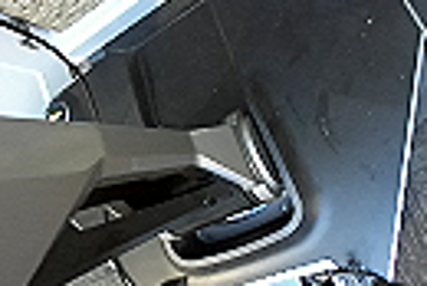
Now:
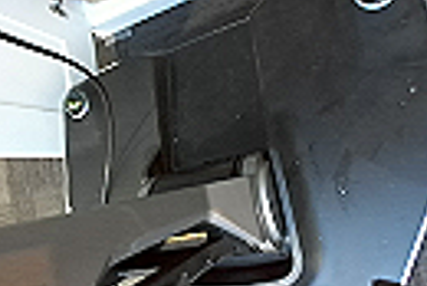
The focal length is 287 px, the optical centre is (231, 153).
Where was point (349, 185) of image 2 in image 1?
[331, 124]
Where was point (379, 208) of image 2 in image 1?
[363, 138]
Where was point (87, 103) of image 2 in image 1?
[67, 111]
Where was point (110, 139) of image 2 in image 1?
hidden
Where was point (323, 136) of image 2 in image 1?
[297, 85]
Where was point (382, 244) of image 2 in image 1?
[373, 171]
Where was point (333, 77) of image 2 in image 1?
[295, 28]
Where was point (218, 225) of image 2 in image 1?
[209, 169]
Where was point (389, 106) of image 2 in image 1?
[351, 42]
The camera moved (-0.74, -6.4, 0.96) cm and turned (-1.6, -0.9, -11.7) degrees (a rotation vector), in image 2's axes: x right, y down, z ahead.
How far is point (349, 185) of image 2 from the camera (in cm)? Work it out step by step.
In image 1: (331, 124)
Lens distortion: small
Corrected for the turn = (331, 124) rotated by (1.6, 0.9, 11.7) degrees = (341, 137)
Shift in y = 137 − 185 = -48 px
Pixels from centre = 137 − 153 = -16 px
Depth = (focal length × move down − pixels from centre × move ahead) ÷ shift = (287 × (-6.4) − (-16) × 0.96) ÷ (-48) = (-1836.8 − (-15.36)) ÷ (-48) = -1821.44 ÷ (-48) = 37.9 cm
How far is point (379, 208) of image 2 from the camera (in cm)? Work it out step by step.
In image 1: (363, 138)
Lens distortion: small
Corrected for the turn = (363, 138) rotated by (1.6, 0.9, 11.7) degrees = (370, 158)
Shift in y = 158 − 208 = -50 px
Pixels from centre = 158 − 153 = 5 px
Depth = (focal length × move down − pixels from centre × move ahead) ÷ shift = (287 × (-6.4) − 5 × 0.96) ÷ (-50) = (-1836.8 − 4.8) ÷ (-50) = -1841.6 ÷ (-50) = 36.8 cm
